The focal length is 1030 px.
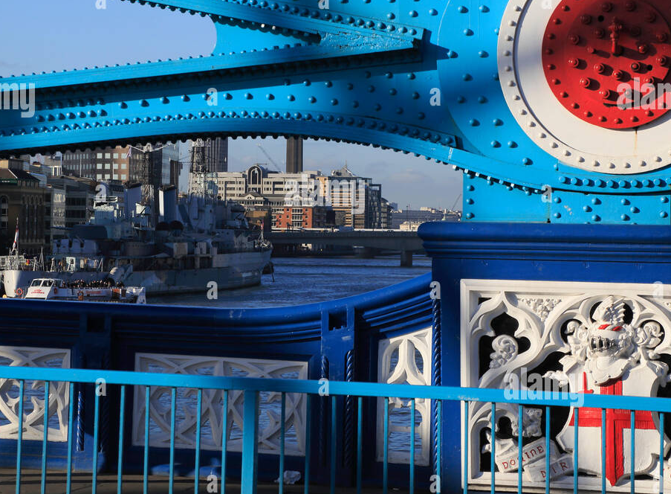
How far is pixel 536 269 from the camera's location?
562cm

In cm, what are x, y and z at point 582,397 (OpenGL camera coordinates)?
(93, -56, -388)

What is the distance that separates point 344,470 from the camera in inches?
234

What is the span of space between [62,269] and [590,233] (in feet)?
249

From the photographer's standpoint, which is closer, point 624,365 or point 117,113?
point 624,365

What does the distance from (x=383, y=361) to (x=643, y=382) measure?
1460mm

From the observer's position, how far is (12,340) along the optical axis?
6576 mm

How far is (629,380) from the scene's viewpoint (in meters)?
5.44

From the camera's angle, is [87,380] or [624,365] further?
[624,365]

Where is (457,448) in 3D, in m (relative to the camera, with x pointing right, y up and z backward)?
(0.66, -1.10, -5.64)

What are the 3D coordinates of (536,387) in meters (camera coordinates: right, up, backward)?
(1.08, -0.75, -5.54)

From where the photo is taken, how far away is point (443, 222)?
5575 mm

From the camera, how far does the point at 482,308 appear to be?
5.64m

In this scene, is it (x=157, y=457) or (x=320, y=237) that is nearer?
(x=157, y=457)

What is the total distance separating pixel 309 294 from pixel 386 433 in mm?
69820

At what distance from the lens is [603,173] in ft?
18.9

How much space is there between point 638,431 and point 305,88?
273cm

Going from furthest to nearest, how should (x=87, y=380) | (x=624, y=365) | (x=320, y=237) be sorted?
(x=320, y=237)
(x=624, y=365)
(x=87, y=380)

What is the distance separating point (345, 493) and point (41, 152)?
114 inches

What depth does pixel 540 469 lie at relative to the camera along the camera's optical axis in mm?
5541

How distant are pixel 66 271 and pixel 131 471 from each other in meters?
72.2

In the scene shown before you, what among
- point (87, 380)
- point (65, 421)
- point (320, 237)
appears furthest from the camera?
point (320, 237)

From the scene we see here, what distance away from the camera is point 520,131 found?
589 centimetres
